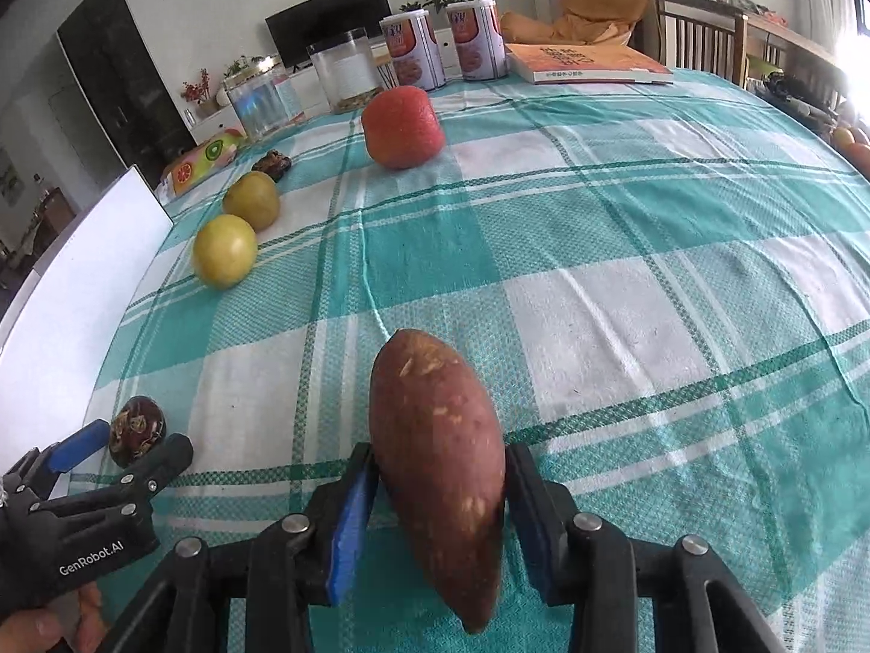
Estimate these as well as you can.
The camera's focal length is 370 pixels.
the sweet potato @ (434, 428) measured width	34 mm
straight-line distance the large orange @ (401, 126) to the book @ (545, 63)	287 mm
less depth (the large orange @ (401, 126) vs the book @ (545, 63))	the large orange
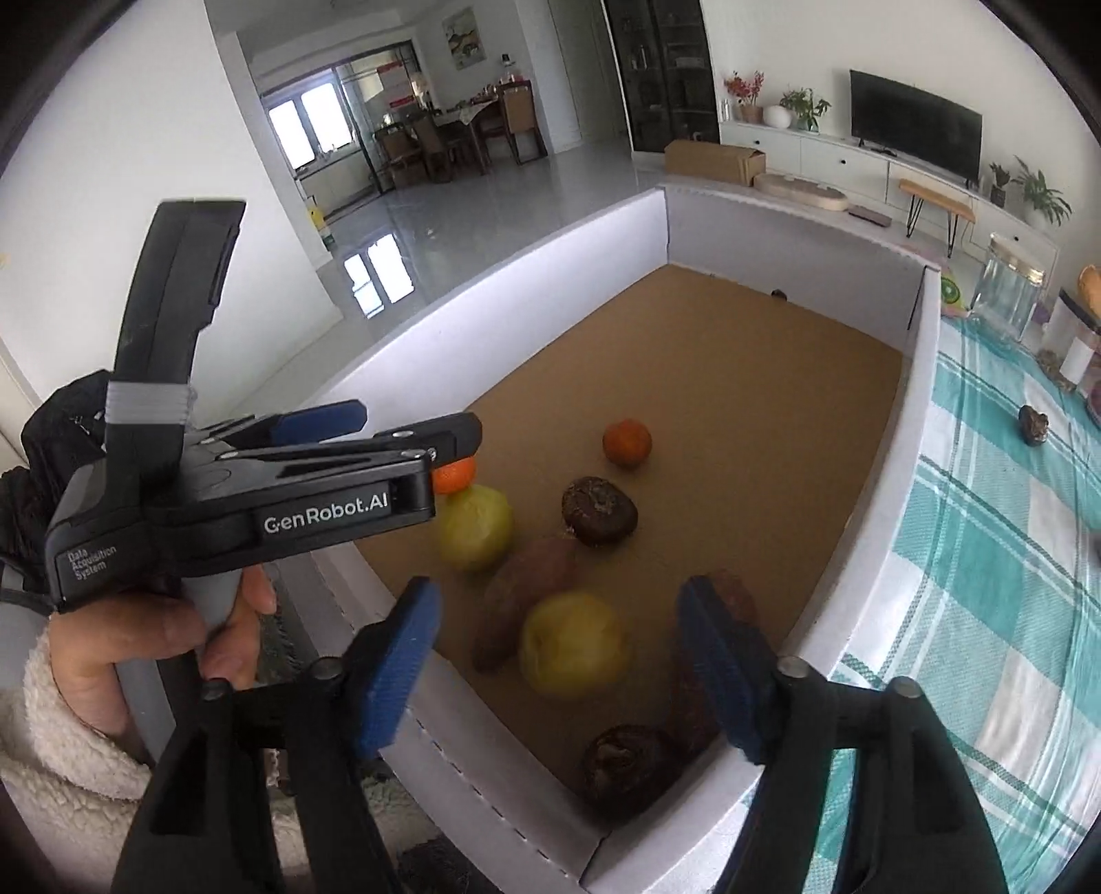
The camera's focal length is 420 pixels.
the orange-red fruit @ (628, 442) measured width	31 mm
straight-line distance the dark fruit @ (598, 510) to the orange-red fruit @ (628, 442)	51 mm
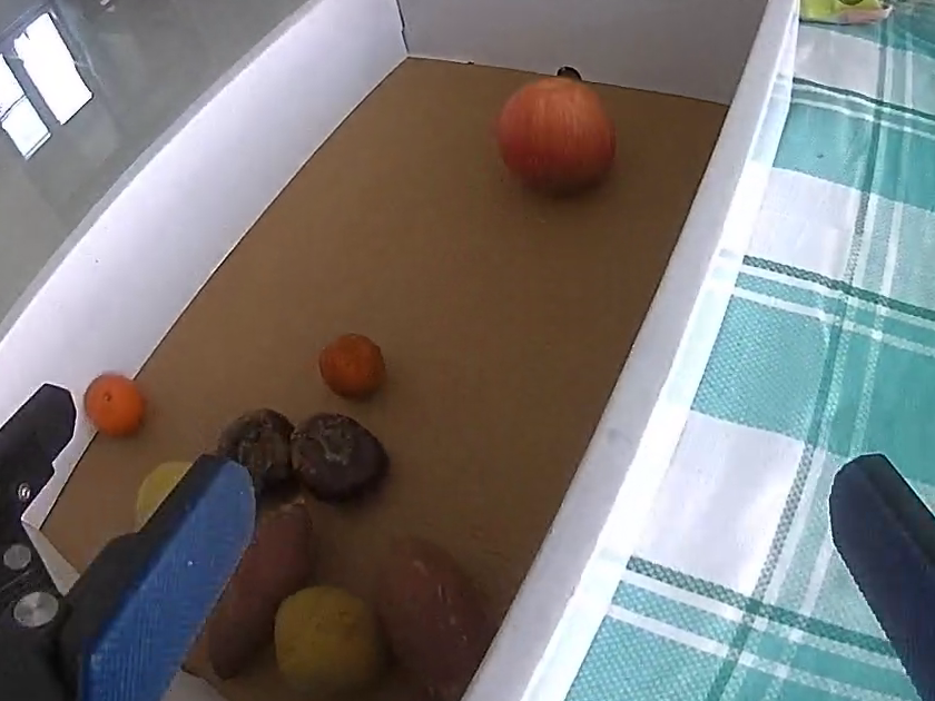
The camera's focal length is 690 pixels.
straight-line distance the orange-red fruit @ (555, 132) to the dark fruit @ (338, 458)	208 mm
